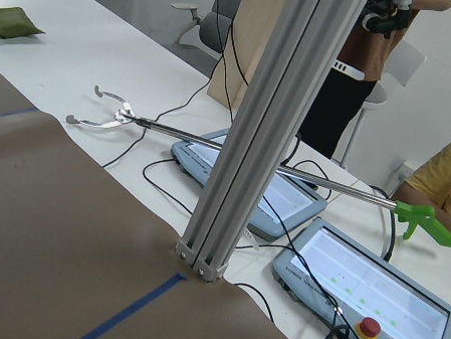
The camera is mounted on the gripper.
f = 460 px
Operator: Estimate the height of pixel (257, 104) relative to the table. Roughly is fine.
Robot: It's 246 mm up.
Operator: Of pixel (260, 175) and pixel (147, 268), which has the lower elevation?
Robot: Pixel (147, 268) is lower.
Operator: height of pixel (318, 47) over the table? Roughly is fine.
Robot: It's 327 mm up.
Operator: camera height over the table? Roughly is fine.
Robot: It's 443 mm up.
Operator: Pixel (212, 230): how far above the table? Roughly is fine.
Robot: Its height is 74 mm.
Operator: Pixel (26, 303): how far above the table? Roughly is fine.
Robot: It's 0 mm up.
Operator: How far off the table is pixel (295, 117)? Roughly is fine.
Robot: Its height is 255 mm.
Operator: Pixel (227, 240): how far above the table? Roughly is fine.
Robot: Its height is 78 mm.
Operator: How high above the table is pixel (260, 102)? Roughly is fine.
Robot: It's 250 mm up.
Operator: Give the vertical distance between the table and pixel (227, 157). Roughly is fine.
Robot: It's 172 mm up.
